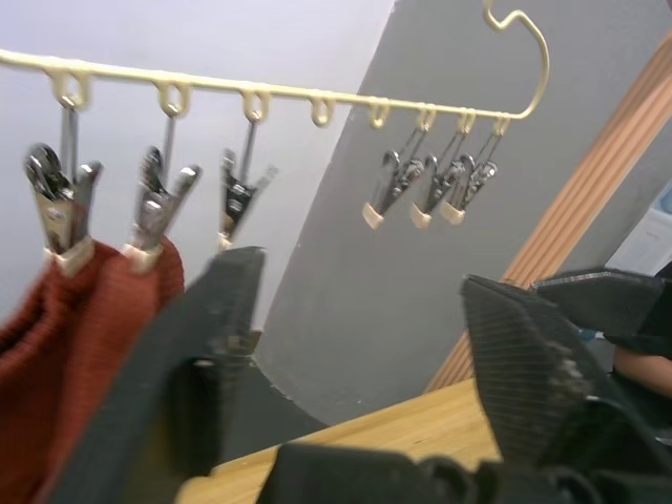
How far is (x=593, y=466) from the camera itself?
65 millimetres

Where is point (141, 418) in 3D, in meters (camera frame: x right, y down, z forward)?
(-0.030, 0.025, 0.062)

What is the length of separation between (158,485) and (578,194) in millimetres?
475

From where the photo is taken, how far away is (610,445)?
0.063m

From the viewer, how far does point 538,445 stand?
0.228 feet

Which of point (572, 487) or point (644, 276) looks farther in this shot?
point (644, 276)

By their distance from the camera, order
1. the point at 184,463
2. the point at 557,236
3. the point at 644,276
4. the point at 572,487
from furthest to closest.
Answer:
the point at 557,236 > the point at 644,276 > the point at 184,463 > the point at 572,487

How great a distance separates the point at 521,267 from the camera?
0.486 m

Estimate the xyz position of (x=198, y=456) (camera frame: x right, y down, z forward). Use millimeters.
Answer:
(-25, 37, 75)

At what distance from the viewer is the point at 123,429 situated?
6.1cm

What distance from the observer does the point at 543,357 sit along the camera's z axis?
0.232ft

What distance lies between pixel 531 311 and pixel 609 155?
1.357 feet

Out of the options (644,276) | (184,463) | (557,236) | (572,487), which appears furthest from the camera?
(557,236)

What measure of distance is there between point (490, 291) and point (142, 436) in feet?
0.240

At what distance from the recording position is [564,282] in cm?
14.5

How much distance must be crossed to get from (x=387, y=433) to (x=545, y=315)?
31.6 centimetres

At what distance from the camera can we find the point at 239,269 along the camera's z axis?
0.089 m

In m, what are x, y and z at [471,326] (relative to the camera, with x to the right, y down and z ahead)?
(0.032, 0.017, 0.098)

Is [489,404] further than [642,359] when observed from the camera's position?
No

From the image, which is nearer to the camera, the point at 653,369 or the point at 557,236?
the point at 653,369

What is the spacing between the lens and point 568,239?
0.451m

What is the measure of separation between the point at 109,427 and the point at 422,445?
0.348 metres
